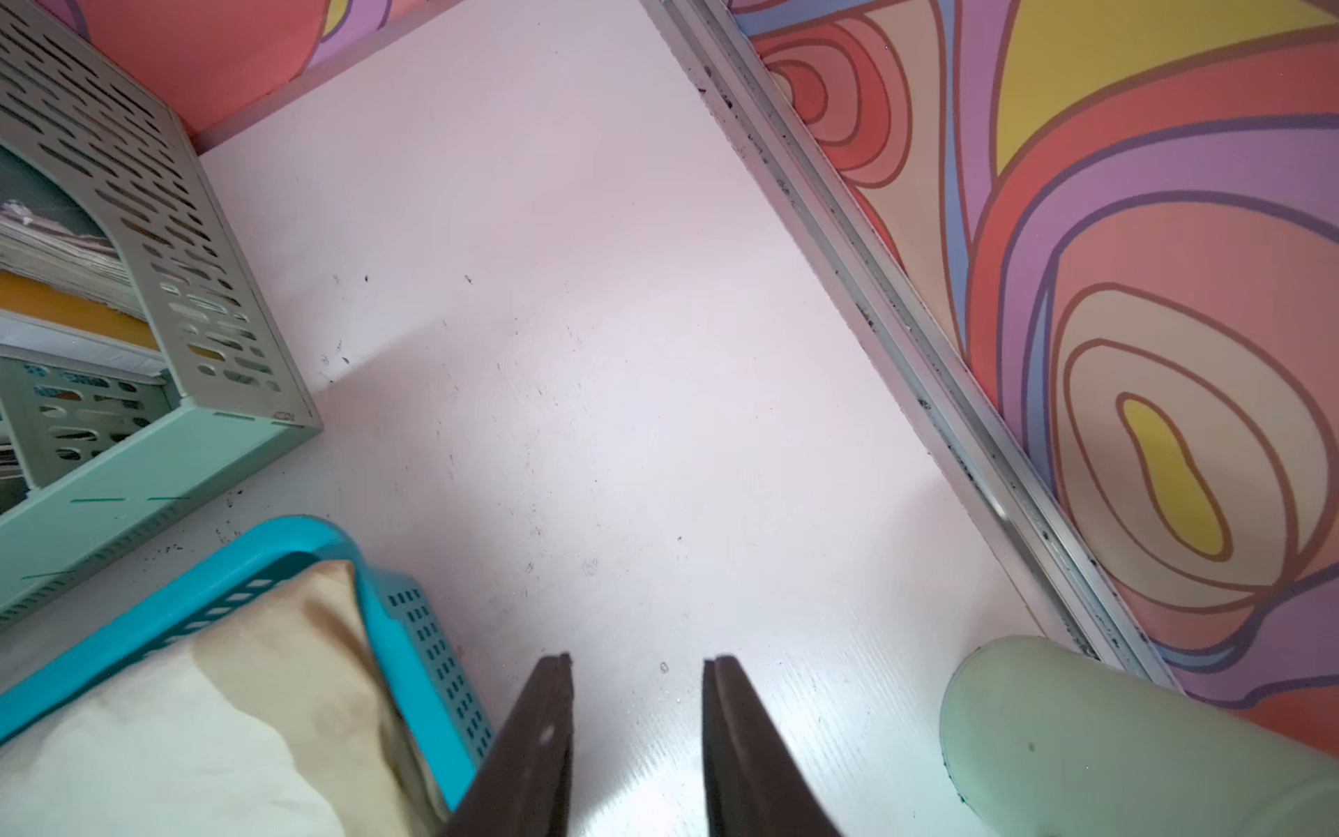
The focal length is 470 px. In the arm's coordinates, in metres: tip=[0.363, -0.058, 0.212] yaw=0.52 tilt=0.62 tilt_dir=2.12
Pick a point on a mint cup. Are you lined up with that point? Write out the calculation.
Mint cup: pixel (1088, 740)
Going straight down, the gripper lands at: (662, 559)
Offset right in the image ≈ 0.186 m
Offset up in the image ≈ -0.060 m
Image right, in the arm's axes = (cos(yaw), sin(yaw)) = (cos(0.52), sin(0.52)) = (0.868, 0.497)
Image up, in the arm's axes = (-sin(yaw), cos(yaw)) = (-0.497, 0.868)
Move = offset right * image right + offset up * image up = 0.186 * (0.868, 0.497) + (-0.060) * (-0.497, 0.868) = (0.191, 0.040) m
Goal = tip + move = (0.363, -0.058) + (0.191, 0.040) = (0.554, -0.018) m
Length of the move = sqrt(0.191^2 + 0.040^2) = 0.195 m
Lined up (within 0.02 m)? 0.195 >= 0.02, so no
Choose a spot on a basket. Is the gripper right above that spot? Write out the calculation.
Basket: pixel (290, 540)
Going straight down, the gripper lands at: (662, 559)
Offset right in the image ≈ -0.160 m
Offset up in the image ≈ 0.017 m
Image right, in the arm's axes = (cos(yaw), sin(yaw)) = (cos(0.52), sin(0.52)) = (0.868, 0.497)
Image up, in the arm's axes = (-sin(yaw), cos(yaw)) = (-0.497, 0.868)
Move = offset right * image right + offset up * image up = -0.160 * (0.868, 0.497) + 0.017 * (-0.497, 0.868) = (-0.147, -0.065) m
Goal = tip + move = (0.363, -0.058) + (-0.147, -0.065) = (0.216, -0.123) m
Length of the move = sqrt((-0.147)^2 + (-0.065)^2) = 0.161 m
Lined up (within 0.02 m)? 0.161 >= 0.02, so no
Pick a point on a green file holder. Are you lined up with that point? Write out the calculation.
Green file holder: pixel (181, 448)
Going straight down, the gripper lands at: (662, 559)
Offset right in the image ≈ -0.257 m
Offset up in the image ≈ 0.058 m
Image right, in the arm's axes = (cos(yaw), sin(yaw)) = (cos(0.52), sin(0.52)) = (0.868, 0.497)
Image up, in the arm's axes = (-sin(yaw), cos(yaw)) = (-0.497, 0.868)
Move = offset right * image right + offset up * image up = -0.257 * (0.868, 0.497) + 0.058 * (-0.497, 0.868) = (-0.252, -0.077) m
Goal = tip + move = (0.363, -0.058) + (-0.252, -0.077) = (0.111, -0.135) m
Length of the move = sqrt((-0.252)^2 + (-0.077)^2) = 0.264 m
Lined up (within 0.02 m)? 0.264 >= 0.02, so no
